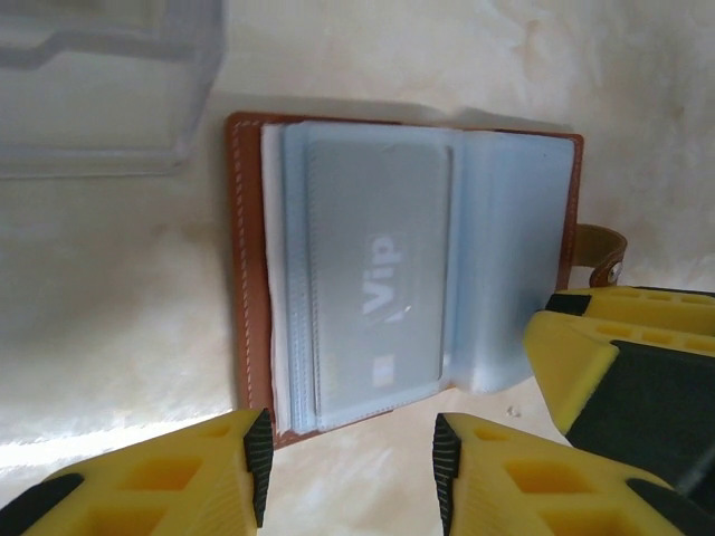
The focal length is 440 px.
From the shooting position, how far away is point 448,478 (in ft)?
0.274

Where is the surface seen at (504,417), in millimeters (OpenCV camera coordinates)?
(74, 70, 211)

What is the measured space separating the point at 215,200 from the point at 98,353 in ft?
0.165

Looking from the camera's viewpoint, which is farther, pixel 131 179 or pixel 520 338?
pixel 520 338

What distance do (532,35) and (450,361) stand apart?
0.437ft

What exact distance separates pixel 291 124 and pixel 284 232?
0.100 feet

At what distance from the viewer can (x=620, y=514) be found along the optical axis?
56mm

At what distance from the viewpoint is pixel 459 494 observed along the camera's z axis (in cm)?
7.6

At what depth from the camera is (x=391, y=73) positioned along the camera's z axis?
0.144m

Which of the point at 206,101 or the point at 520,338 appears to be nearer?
the point at 206,101

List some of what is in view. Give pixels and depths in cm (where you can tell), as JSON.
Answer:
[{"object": "clear plastic box", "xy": [101, 78]}, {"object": "light blue-grey credit card", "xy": [380, 290], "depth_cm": 14.2}]

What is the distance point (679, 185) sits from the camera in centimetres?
26.1

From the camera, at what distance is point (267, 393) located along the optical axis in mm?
133

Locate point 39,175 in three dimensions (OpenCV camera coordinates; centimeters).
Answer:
(-7.1, -2.2, 10.0)

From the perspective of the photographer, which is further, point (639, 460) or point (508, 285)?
point (508, 285)

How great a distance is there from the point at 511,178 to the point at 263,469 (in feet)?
0.421

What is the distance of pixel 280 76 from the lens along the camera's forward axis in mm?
125

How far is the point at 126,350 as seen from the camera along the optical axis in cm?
11.7
